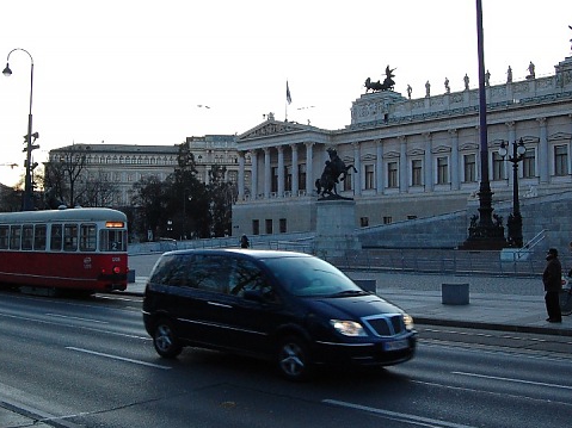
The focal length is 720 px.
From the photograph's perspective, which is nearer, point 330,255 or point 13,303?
point 13,303

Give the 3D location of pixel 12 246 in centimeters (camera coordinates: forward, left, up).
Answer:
(2804, 1079, -127)

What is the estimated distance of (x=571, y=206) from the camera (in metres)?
53.3

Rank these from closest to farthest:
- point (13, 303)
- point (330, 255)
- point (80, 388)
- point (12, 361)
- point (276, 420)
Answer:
point (276, 420)
point (80, 388)
point (12, 361)
point (13, 303)
point (330, 255)

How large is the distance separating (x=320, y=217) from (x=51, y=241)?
862 inches

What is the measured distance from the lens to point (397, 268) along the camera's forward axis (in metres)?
37.3

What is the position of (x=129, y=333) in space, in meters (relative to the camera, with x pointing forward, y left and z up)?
(15.78, 3.44, -2.62)

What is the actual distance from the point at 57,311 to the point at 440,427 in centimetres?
1506

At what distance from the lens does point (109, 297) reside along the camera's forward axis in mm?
27096

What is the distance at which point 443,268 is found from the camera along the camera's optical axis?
35.1 meters

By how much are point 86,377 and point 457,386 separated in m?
5.40

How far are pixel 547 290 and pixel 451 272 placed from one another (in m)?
17.2

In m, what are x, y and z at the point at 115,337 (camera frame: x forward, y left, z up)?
(15.00, 3.57, -2.59)

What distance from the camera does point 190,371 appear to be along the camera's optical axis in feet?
36.8

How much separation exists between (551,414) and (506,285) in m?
20.3

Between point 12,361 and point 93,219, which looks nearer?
point 12,361

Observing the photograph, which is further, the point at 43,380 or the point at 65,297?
the point at 65,297

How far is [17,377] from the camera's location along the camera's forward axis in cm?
1067

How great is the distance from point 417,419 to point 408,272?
93.5 ft

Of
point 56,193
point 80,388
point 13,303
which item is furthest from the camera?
point 56,193

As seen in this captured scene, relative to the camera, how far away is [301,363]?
10179 millimetres

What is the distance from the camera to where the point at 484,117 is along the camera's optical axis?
33.6 meters

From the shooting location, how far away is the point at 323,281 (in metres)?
10.9
